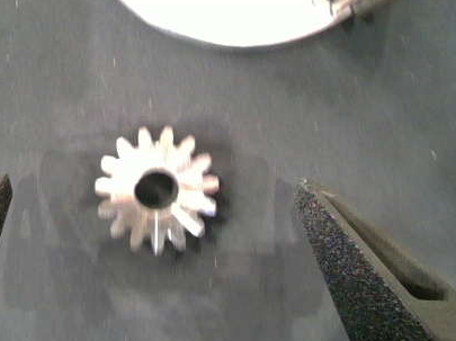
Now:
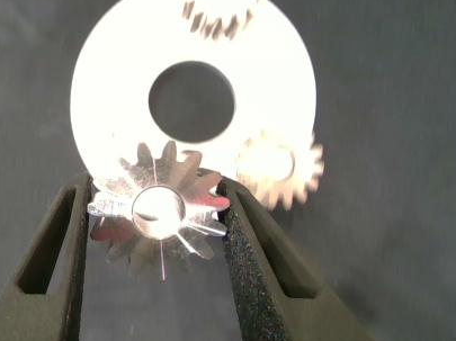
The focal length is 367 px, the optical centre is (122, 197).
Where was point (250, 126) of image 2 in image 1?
out of view
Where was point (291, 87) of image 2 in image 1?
out of view
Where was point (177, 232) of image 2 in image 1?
moved
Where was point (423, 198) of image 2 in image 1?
out of view
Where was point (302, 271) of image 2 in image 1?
on the gripper
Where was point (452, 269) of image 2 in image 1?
out of view
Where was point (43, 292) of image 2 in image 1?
on the gripper
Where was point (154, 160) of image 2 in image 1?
moved
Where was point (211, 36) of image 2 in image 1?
out of view
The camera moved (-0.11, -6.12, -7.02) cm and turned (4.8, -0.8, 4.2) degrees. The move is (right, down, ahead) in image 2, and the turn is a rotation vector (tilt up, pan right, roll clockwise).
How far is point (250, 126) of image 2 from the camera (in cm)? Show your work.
Match in image 1: out of view, so can't triangulate
Estimated depth ≈ 20.9 cm
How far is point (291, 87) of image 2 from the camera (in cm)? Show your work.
Match in image 1: out of view, so can't triangulate
Estimated depth ≈ 20.9 cm
